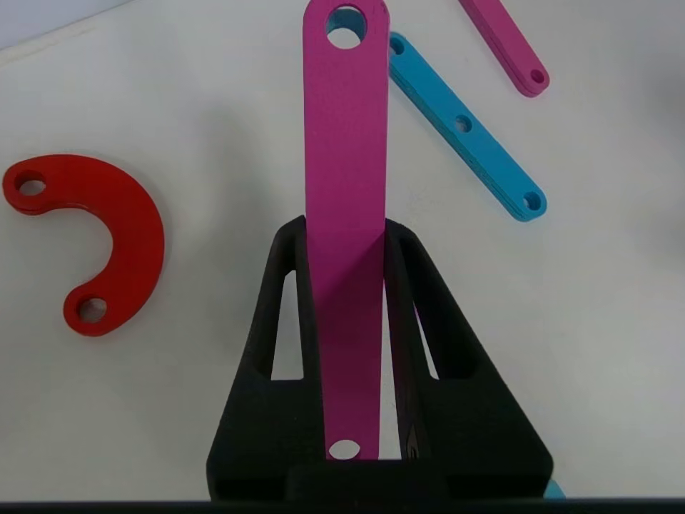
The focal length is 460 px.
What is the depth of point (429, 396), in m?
0.07
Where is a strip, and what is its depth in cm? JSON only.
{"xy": [345, 142], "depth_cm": 10.9}
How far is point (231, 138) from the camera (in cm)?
19.6
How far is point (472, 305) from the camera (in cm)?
20.3
